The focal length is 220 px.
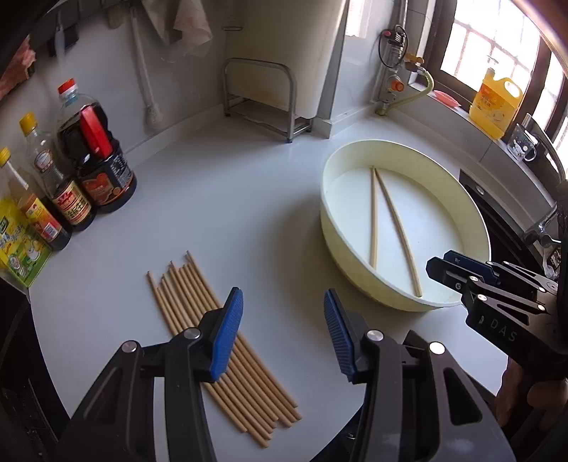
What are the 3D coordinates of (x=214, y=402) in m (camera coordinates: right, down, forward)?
(-0.076, 0.181, 0.182)

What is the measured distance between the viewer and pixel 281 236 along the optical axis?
304mm

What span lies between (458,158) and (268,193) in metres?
0.615

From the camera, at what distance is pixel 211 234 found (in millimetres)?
300

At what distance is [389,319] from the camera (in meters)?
0.245

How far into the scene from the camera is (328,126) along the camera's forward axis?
0.428 meters

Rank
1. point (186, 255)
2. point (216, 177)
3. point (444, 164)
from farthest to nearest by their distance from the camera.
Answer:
point (444, 164), point (216, 177), point (186, 255)

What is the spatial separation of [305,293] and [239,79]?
464 mm

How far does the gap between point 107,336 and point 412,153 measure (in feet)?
1.868

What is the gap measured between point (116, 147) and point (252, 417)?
43.5cm

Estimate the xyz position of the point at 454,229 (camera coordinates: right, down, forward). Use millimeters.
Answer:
(305, -16, 301)

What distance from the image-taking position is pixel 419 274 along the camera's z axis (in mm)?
253

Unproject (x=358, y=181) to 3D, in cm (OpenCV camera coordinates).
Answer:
(12.4, -9.4, 33.8)

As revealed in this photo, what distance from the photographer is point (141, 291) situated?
24.4cm

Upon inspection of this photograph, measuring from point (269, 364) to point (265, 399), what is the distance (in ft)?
0.136

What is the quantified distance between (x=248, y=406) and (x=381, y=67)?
31.17 inches

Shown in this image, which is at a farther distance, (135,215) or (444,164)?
(444,164)

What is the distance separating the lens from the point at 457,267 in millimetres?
125

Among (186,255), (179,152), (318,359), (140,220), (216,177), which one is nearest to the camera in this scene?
(318,359)

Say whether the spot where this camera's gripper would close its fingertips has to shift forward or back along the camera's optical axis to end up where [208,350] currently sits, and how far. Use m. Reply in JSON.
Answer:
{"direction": "back", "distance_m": 0.060}

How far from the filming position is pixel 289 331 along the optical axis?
23.5 centimetres

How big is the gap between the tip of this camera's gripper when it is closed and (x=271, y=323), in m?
0.127

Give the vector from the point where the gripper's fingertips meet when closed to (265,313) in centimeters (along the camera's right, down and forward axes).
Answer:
(-2.1, 5.3, 11.5)

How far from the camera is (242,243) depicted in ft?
0.965

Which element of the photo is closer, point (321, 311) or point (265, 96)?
point (321, 311)

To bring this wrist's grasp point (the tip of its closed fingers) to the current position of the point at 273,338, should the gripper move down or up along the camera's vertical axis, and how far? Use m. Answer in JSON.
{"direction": "down", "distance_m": 0.079}
